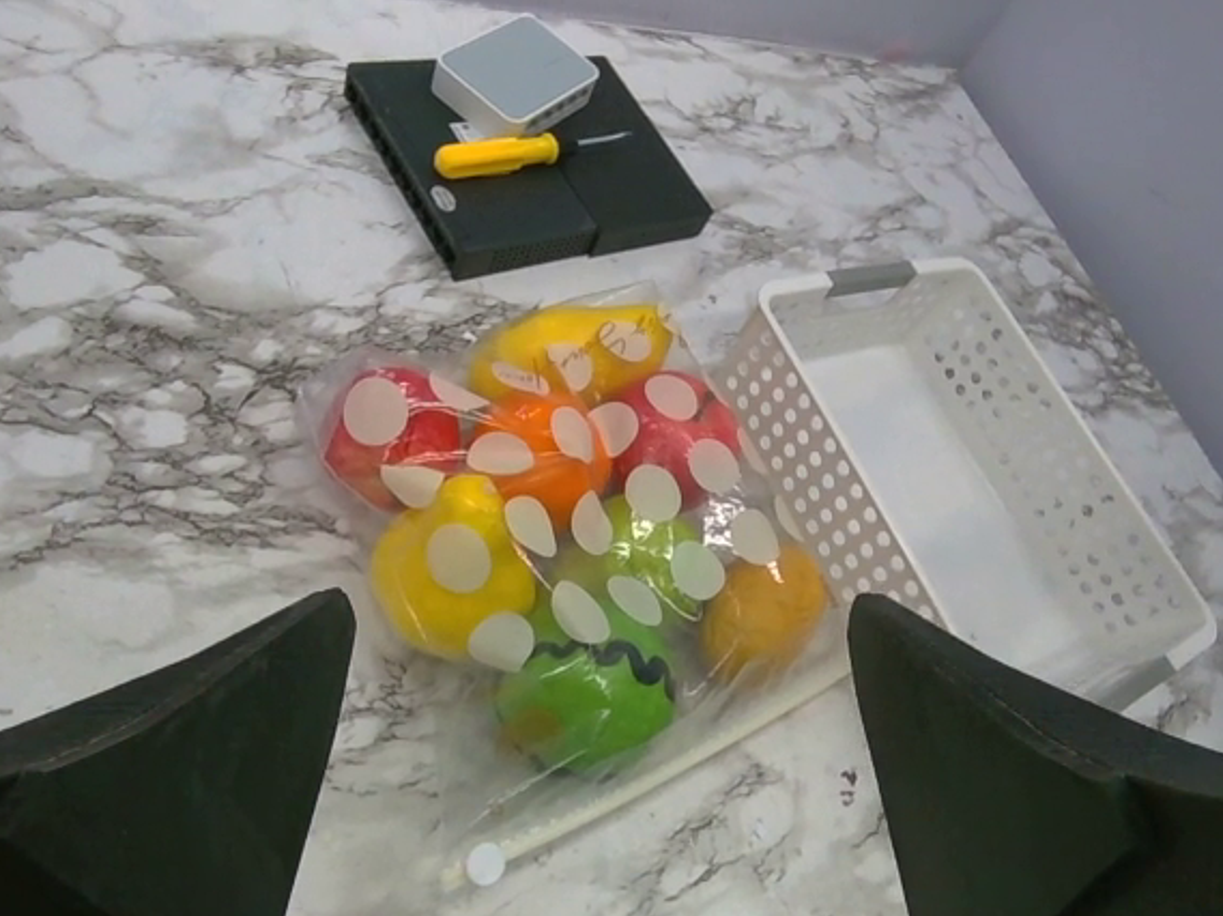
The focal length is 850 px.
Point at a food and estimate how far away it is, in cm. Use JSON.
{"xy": [761, 622], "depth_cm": 41.1}
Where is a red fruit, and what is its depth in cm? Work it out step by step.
Position in the image: (394, 420)
Edges: (335, 478), (437, 398)
Apparent size = sqrt((437 - 335)**2 + (478 - 398)**2) = 130 px
Physical size ~ 5.8 cm
Depth = focal length * physical size / apparent size = 850 * 5.8 / 130 = 37.9 cm
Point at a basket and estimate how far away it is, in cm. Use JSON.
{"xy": [946, 484], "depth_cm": 59.4}
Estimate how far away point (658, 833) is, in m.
0.406
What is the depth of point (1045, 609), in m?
0.577
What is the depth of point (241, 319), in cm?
44.4
